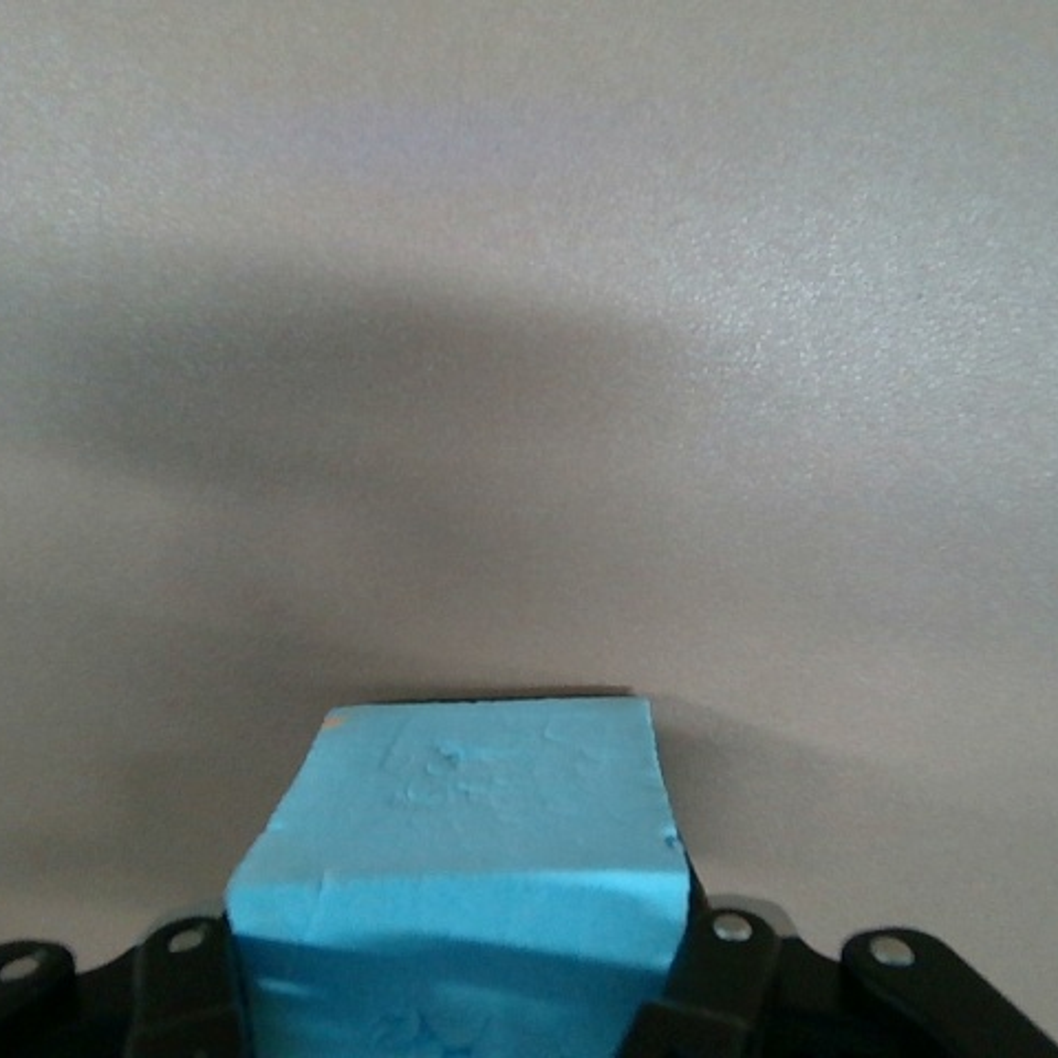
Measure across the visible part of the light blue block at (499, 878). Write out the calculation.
True size ≈ 5.9 cm
Edge pixels: (232, 878), (688, 878)
Apparent size = 688 - 232 = 456 px
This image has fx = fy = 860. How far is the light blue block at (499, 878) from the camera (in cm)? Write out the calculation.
Distance from the camera = focal length × true size / apparent size = 860 × 5.9 / 456 = 11.1 cm
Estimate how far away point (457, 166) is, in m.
0.148
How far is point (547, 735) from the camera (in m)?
0.146
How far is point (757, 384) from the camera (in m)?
0.154
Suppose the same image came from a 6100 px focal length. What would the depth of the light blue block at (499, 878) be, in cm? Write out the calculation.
Distance from the camera = focal length × true size / apparent size = 6100 × 5.9 / 456 = 78.9 cm
